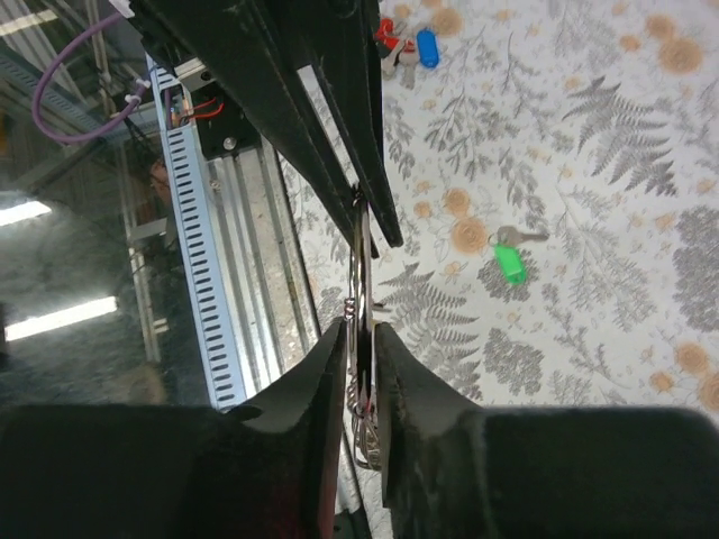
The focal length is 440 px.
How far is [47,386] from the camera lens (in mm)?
492

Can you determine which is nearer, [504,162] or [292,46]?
[292,46]

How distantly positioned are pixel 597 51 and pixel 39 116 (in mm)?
670

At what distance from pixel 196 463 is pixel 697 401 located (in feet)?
1.749

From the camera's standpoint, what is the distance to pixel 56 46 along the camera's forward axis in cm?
56.9

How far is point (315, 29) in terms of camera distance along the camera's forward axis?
0.361 feet

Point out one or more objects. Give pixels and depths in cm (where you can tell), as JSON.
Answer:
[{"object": "ring", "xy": [357, 265]}, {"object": "red key", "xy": [387, 34], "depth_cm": 51.8}, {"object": "green key", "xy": [509, 265], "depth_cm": 46.3}, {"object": "blue key", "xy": [427, 47], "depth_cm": 50.8}]

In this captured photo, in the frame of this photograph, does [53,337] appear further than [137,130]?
No

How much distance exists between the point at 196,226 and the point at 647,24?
0.566 metres

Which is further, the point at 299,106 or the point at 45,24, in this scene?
the point at 45,24

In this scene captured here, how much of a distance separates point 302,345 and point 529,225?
276 millimetres

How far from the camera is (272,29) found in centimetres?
10.9

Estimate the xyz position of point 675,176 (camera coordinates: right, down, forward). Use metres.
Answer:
(0.334, -0.105, 0.465)

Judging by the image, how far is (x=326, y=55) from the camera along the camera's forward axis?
114 millimetres

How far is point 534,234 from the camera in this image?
469 millimetres

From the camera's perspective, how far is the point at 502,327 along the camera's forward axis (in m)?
0.456

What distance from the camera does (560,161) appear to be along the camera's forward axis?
1.573 feet

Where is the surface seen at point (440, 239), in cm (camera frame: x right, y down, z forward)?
(8.4, -3.8, 47.8)
